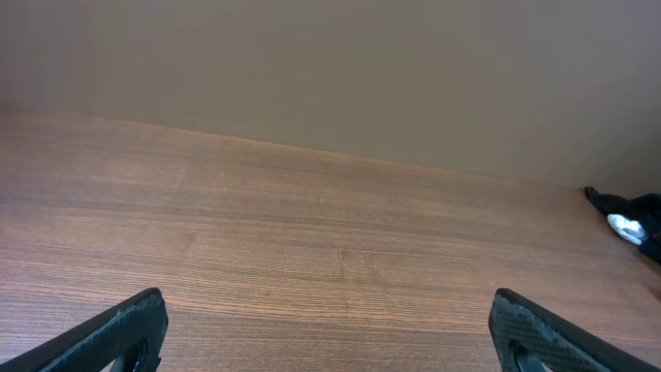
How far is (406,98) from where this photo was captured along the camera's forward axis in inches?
23.07

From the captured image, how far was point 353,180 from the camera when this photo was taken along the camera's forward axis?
0.548 m

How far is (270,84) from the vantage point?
557 mm

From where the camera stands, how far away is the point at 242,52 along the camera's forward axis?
52.6 centimetres

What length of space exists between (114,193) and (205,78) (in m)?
0.243

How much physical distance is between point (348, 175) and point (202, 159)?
23.0cm

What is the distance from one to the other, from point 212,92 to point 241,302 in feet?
1.261

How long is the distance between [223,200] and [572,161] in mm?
685

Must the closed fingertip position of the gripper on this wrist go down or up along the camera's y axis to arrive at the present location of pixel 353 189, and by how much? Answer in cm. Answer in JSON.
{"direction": "up", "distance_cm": 3.0}

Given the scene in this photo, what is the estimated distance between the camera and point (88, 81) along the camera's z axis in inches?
21.00

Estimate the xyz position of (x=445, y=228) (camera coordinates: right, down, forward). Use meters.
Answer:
(0.162, 0.059, 0.475)

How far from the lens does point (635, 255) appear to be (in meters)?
0.520

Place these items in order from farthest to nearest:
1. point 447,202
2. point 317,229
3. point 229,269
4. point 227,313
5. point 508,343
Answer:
point 447,202 → point 317,229 → point 229,269 → point 227,313 → point 508,343

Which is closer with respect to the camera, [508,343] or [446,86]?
[508,343]

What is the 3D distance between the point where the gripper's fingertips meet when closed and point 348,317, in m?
0.231

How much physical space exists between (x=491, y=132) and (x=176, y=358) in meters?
0.614

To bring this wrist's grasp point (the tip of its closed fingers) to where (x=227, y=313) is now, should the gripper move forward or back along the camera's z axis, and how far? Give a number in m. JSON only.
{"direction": "forward", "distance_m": 0.191}

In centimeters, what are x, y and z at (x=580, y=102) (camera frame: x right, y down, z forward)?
(46.0, -15.5, 61.2)

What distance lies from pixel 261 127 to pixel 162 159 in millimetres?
178

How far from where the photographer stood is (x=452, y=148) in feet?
2.116

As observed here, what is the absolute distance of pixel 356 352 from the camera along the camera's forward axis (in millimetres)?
279

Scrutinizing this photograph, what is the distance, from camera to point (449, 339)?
310 mm

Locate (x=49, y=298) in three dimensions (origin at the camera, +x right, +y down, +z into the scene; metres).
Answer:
(-0.226, 0.089, 0.265)

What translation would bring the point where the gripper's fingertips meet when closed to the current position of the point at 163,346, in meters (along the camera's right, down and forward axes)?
(-0.125, 0.087, 0.155)

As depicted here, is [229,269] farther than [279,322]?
Yes

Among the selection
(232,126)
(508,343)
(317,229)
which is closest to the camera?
(508,343)

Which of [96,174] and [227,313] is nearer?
[227,313]
